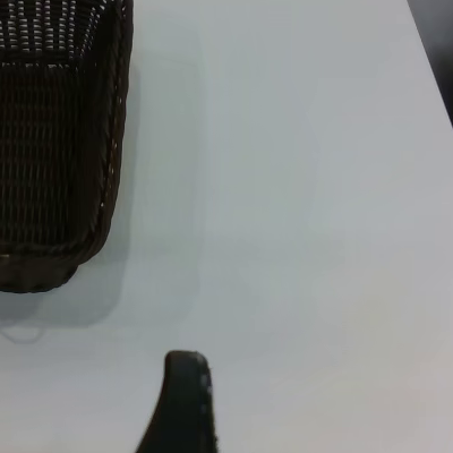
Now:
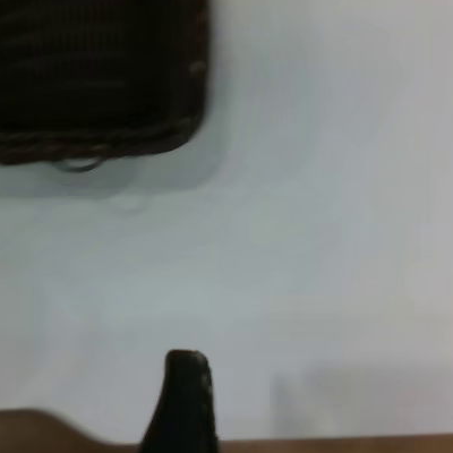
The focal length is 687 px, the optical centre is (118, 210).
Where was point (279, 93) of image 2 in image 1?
[168, 255]
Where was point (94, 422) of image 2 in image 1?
out of view
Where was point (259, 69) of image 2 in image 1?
[154, 235]
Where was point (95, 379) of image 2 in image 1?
out of view
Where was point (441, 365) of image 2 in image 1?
out of view
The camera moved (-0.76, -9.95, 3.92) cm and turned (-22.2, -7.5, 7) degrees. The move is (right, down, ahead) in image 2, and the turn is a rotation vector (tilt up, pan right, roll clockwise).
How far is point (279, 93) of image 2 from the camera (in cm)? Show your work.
In image 1: (168, 255)
Lens distortion: small
Without the rotation = (168, 255) rotated by (22.2, 7.5, -7) degrees = (254, -34)
Parallax in y = -34 - 93 = -127 px
Pixels from centre = -34 - 210 = -244 px
Depth = (focal length * move down - pixels from centre * move ahead) / parallax = (687 * (-9.95) - (-244) * 3.92) / (-127) = (-6835.65 - (-956.48)) / (-127) = -5879.17 / (-127) = 46.3 cm
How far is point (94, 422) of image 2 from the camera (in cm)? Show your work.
In image 1: out of view, so can't triangulate
Depth ≈ 44.9 cm
